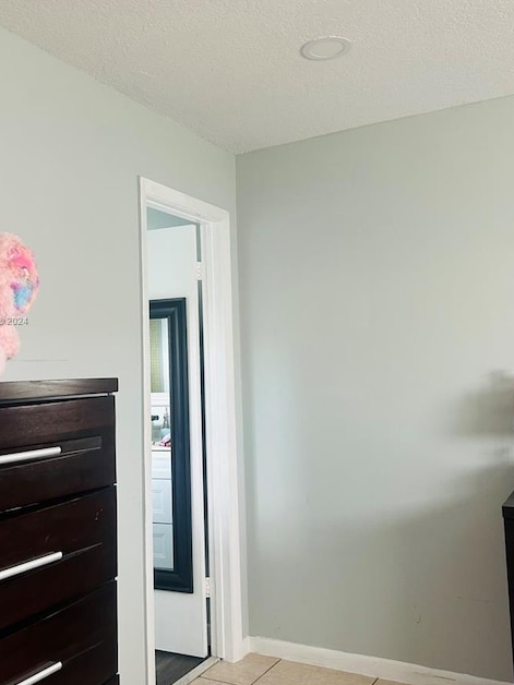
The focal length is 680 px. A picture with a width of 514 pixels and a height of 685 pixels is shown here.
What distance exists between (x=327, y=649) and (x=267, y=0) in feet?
9.06

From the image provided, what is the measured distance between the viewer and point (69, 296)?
7.75 feet

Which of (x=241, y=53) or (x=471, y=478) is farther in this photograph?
(x=471, y=478)

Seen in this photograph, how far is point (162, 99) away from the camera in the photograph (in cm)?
277

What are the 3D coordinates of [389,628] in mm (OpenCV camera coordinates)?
(590, 1282, 3099)

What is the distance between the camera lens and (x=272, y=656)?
3343 millimetres

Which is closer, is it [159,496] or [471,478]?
[471,478]

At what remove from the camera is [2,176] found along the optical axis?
2117mm

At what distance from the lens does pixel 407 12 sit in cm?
218

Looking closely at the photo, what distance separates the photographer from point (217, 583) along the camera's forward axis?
3311 millimetres

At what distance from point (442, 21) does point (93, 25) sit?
1155mm

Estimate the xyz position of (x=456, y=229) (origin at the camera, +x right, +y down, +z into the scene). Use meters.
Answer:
(0.88, -0.50, 3.01)

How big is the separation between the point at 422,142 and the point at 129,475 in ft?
6.38

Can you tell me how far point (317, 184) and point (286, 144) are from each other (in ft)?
0.90

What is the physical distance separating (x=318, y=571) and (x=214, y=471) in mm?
674

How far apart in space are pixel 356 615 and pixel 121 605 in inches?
46.5

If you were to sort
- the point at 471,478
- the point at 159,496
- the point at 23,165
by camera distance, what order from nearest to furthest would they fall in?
the point at 23,165 → the point at 471,478 → the point at 159,496

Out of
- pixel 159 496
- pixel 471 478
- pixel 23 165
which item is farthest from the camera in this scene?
pixel 159 496

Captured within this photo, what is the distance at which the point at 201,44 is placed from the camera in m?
2.31

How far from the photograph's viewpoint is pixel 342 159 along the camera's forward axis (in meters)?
3.25

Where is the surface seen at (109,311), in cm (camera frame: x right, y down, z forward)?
(-56, -12, 256)

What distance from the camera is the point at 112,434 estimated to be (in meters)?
1.71
